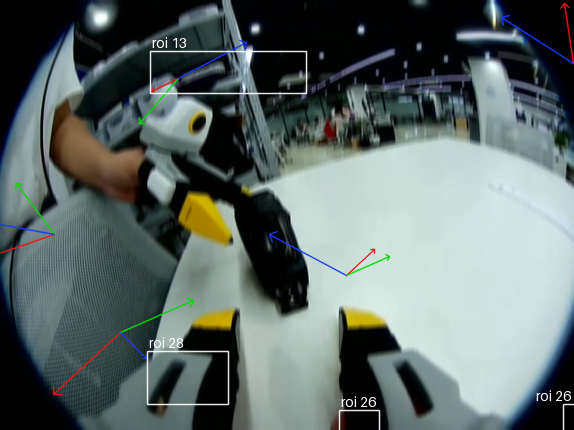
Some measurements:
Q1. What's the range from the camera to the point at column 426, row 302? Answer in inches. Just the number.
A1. 4.5

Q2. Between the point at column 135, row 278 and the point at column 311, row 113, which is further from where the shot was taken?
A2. point at column 311, row 113

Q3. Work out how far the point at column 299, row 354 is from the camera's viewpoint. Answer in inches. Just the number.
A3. 4.5

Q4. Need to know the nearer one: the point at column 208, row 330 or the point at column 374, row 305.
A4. point at column 208, row 330

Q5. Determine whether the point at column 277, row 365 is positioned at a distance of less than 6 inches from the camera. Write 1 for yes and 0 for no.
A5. 1

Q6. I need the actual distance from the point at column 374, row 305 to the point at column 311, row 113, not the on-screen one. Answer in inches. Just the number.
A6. 252.5

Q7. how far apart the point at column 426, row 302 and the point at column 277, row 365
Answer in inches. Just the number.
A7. 4.9

